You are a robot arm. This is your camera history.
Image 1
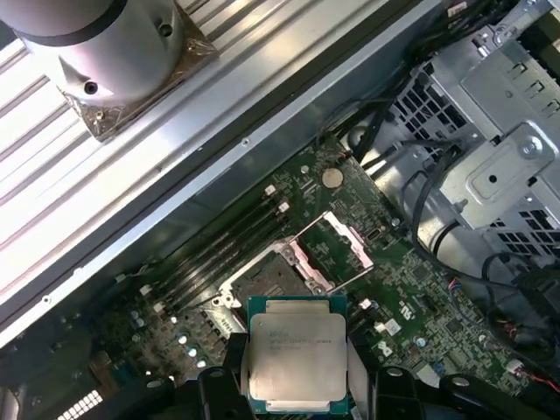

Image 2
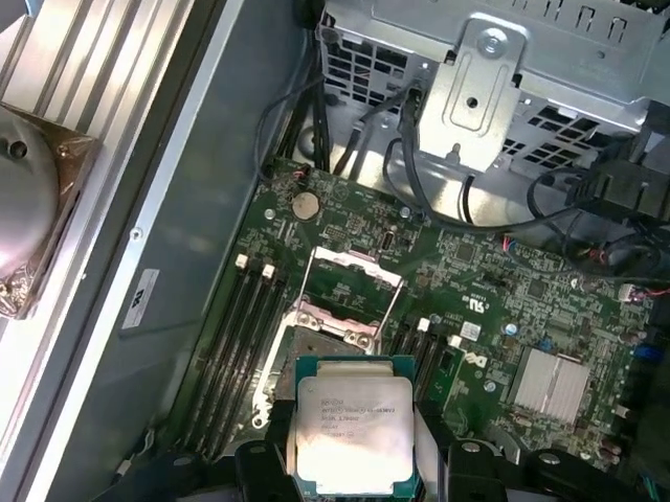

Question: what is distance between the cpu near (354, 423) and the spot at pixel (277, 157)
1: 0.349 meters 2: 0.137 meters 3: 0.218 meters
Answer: 3

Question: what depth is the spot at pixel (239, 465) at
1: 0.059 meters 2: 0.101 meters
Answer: 2

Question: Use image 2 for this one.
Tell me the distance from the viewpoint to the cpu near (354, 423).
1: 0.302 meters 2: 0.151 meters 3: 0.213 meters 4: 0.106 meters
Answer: 2

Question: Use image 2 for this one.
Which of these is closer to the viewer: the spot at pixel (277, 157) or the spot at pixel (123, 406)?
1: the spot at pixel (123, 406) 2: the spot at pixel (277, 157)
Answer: 1

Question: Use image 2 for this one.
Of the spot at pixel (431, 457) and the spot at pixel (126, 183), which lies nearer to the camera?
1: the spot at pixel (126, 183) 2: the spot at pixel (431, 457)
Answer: 2

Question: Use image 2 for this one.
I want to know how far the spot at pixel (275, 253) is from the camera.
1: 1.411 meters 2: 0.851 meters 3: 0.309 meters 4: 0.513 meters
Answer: 3

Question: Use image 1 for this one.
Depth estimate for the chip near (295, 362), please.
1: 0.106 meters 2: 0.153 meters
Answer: 2

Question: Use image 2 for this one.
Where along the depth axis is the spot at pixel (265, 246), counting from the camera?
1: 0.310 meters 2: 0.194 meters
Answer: 1

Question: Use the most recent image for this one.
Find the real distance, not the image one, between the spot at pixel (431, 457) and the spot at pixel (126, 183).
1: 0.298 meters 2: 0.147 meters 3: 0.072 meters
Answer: 2

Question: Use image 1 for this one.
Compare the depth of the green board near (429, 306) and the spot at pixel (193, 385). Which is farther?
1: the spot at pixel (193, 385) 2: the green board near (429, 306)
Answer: 2

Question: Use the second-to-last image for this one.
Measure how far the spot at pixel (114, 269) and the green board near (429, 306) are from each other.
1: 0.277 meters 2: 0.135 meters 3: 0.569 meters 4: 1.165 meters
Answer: 1

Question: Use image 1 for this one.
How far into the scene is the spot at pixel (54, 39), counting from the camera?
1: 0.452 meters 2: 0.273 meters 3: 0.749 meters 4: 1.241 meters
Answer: 2

